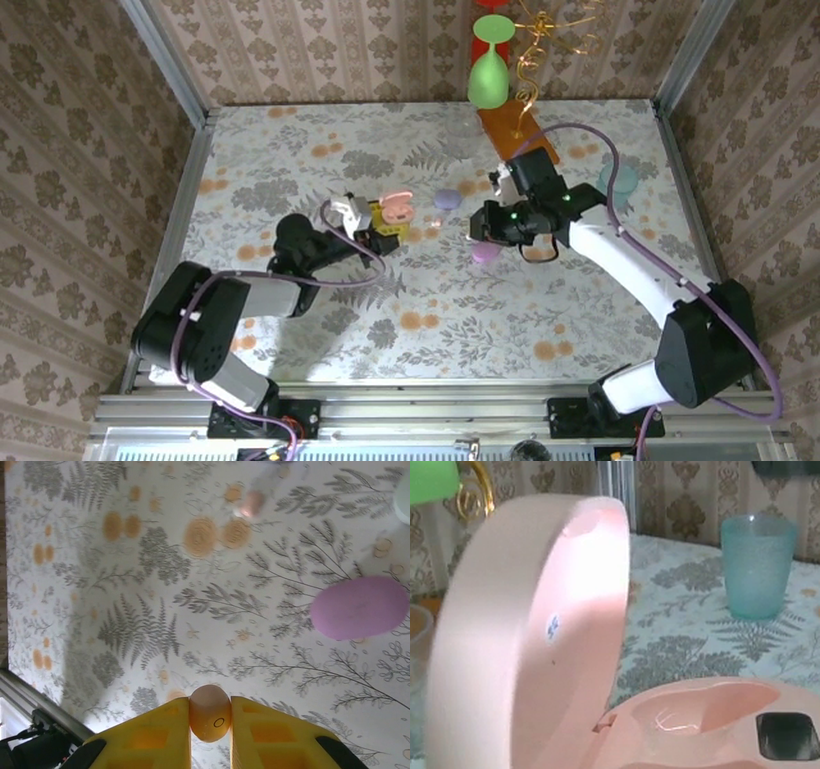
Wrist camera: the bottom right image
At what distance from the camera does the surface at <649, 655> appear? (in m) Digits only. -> 0.507
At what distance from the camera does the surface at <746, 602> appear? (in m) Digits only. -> 0.545
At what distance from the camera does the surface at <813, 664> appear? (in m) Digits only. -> 0.470
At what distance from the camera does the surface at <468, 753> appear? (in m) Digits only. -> 0.051
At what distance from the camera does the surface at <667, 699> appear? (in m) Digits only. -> 0.086
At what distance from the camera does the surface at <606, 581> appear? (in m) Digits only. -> 0.091
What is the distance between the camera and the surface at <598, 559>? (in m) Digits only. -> 0.085
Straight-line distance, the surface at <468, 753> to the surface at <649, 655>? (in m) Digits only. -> 0.459
